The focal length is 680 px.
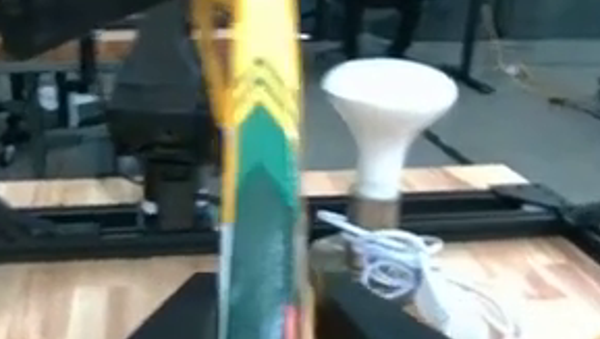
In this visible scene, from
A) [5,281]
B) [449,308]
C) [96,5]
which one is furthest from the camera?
[5,281]

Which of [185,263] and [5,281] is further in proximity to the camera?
[185,263]

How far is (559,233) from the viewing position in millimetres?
657

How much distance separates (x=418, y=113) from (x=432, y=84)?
1.09 inches

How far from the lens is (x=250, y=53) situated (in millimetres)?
121

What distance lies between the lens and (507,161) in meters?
3.23

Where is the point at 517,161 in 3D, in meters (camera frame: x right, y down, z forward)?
(0.978, -0.036, 3.234)

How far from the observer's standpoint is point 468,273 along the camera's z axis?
0.58 m

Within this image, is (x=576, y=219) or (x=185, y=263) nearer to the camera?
(x=185, y=263)

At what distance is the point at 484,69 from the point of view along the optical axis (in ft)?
15.66

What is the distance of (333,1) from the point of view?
439.3 centimetres

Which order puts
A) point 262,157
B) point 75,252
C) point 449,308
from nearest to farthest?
point 262,157
point 449,308
point 75,252

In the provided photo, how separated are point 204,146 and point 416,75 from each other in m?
0.17

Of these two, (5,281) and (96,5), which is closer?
(96,5)

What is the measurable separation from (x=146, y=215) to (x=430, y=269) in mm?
247

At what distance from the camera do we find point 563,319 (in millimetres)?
528

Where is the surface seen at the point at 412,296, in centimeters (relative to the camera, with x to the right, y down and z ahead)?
(8.1, 9.3, 51.0)

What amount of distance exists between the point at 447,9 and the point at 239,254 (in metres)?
4.82

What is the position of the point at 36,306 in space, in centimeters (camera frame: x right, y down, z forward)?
(-20.0, 10.4, 49.1)

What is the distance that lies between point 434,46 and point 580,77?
3.051 ft

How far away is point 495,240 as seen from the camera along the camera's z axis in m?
0.64

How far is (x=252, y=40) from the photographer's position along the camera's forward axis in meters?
0.12

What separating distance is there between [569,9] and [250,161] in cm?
510.0
